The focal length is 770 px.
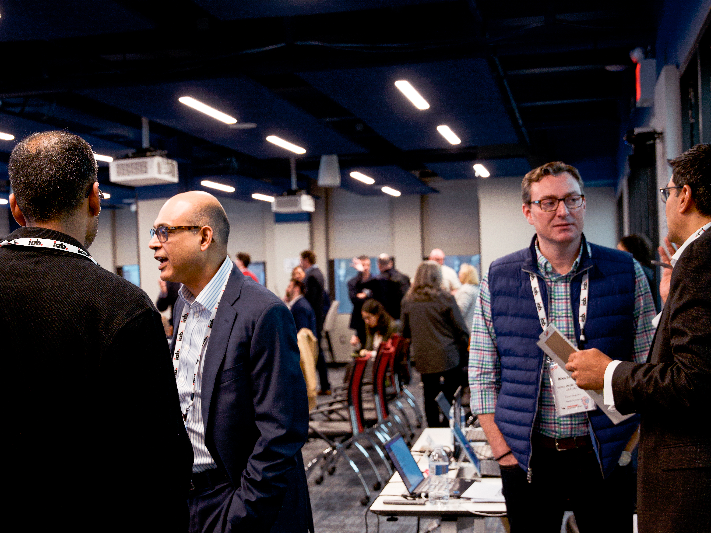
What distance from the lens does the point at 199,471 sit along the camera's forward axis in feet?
6.72

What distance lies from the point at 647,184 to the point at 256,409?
6.54 m

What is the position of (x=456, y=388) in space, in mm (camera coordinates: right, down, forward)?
(943, 1148, 7278)

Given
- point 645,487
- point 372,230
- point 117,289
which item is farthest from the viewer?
point 372,230

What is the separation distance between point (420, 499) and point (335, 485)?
346 cm

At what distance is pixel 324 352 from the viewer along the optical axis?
14729 millimetres

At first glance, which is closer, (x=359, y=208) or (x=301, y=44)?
(x=301, y=44)

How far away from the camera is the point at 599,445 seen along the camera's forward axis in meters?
2.30

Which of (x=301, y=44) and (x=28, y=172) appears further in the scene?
(x=301, y=44)

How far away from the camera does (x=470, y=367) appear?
265 centimetres

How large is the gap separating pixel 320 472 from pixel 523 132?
642 centimetres

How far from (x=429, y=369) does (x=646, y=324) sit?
4.61 meters

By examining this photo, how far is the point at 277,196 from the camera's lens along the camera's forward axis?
1431cm

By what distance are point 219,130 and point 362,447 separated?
4.71 meters

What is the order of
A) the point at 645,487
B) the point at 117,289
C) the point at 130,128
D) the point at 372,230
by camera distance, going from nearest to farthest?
the point at 117,289
the point at 645,487
the point at 130,128
the point at 372,230

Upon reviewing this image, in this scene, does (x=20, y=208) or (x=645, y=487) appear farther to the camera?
(x=645, y=487)

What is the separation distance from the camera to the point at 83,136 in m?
10.9

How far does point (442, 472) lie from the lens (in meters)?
3.09

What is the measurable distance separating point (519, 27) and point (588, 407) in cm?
498

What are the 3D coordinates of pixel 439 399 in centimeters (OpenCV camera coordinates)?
(40, 64, 372)

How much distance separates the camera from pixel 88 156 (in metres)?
1.42

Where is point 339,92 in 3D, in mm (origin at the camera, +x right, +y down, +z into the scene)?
(-167, -1717, 7707)

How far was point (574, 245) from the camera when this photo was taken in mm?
2434
